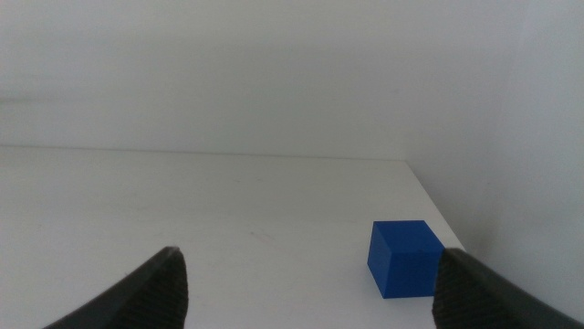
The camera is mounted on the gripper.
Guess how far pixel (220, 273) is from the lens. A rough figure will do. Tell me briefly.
Seen from the camera, pixel (220, 273) lies at a depth of 0.40 metres.

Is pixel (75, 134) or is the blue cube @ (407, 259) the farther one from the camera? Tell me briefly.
Depth comparison of pixel (75, 134) and the blue cube @ (407, 259): the farther is pixel (75, 134).

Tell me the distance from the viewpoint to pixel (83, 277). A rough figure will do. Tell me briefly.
The depth of pixel (83, 277) is 0.38 metres.

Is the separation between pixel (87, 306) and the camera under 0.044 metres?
nope

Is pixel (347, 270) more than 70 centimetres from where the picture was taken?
nope

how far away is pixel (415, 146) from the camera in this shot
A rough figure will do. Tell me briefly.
Pixel (415, 146) appears at a camera distance of 0.67 metres.

